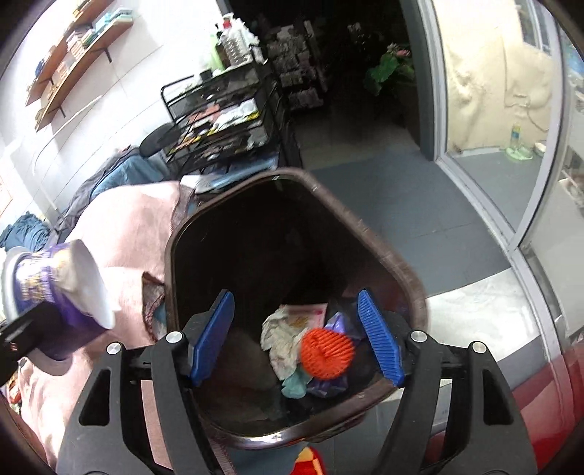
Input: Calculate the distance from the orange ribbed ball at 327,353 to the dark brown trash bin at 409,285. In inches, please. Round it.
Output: 9 inches
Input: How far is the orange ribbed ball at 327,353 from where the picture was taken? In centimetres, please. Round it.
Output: 32 centimetres
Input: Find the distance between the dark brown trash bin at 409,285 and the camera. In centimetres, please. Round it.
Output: 14 centimetres
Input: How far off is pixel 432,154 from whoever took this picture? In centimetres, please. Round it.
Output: 122 centimetres
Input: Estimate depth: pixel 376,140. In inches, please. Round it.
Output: 66 inches
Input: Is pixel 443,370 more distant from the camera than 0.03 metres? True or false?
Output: True
